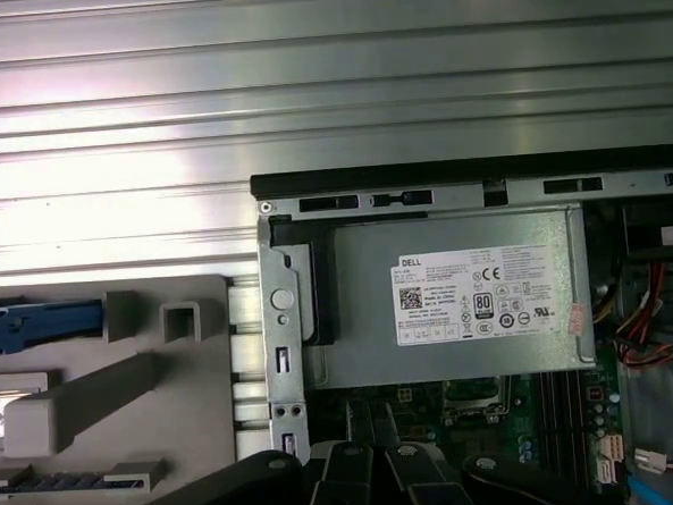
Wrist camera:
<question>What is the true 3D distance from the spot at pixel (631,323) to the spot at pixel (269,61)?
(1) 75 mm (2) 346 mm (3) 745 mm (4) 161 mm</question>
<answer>2</answer>
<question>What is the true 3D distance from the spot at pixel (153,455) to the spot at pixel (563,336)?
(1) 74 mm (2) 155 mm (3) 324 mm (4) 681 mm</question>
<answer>3</answer>
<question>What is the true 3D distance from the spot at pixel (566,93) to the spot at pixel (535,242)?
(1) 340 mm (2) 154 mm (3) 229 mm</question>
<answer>3</answer>
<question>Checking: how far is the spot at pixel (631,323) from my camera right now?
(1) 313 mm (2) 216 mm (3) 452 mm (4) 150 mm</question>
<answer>1</answer>
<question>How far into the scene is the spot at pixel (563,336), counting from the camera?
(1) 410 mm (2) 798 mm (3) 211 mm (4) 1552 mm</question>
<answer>3</answer>
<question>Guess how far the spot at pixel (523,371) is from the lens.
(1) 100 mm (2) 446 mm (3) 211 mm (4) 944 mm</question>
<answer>3</answer>
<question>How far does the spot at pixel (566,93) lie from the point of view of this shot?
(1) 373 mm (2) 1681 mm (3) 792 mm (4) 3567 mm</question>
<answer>1</answer>
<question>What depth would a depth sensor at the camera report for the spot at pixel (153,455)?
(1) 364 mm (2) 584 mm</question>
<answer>1</answer>
